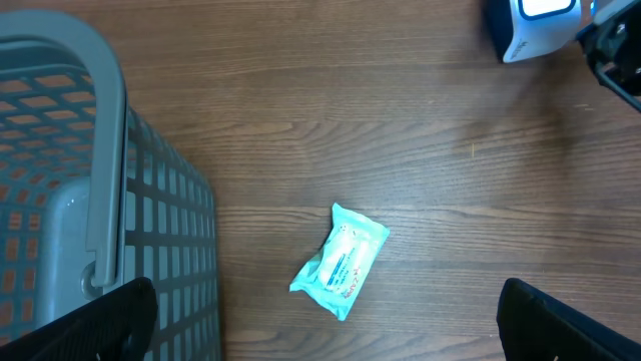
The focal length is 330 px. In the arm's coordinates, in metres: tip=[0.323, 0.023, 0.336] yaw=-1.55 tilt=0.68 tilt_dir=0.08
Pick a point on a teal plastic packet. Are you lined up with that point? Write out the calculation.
Teal plastic packet: at (331, 277)
Spot straight below the gripper: (332, 265)
Gap right in the picture ≈ -0.001 m
Gap up in the picture ≈ -0.014 m
Picture right, in the arm's axes = (cos(yaw), sin(yaw)) = (cos(-1.55), sin(-1.55)) = (0.021, -1.000)
Picture up, in the arm's axes = (-sin(yaw), cos(yaw)) = (1.000, 0.021)
Move = gap right · picture right + gap up · picture up = -0.001 · (0.021, -1.000) + (-0.014) · (1.000, 0.021) = (-0.014, 0.001) m
New position = tip + move = (0.323, 0.023) + (-0.014, 0.001) = (0.309, 0.024) m
Distance to move = √((-0.014)² + 0.001²) = 0.014 m
Lined up (within 0.02 m)? 0.014 < 0.02, so yes
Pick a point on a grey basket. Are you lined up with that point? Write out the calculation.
Grey basket: at (107, 199)
Spot straight below the gripper: (332, 265)
Gap right in the picture ≈ -0.116 m
Gap up in the picture ≈ 0.039 m
Picture right, in the arm's axes = (cos(yaw), sin(yaw)) = (cos(-1.55), sin(-1.55)) = (0.021, -1.000)
Picture up, in the arm's axes = (-sin(yaw), cos(yaw)) = (1.000, 0.021)
Move = gap right · picture right + gap up · picture up = -0.116 · (0.021, -1.000) + 0.039 · (1.000, 0.021) = (0.037, 0.117) m
New position = tip + move = (0.323, 0.023) + (0.037, 0.117) = (0.360, 0.140) m
Distance to move = √(0.037² + 0.117²) = 0.123 m
Lined up (within 0.02 m)? 0.123 ≥ 0.02, so no
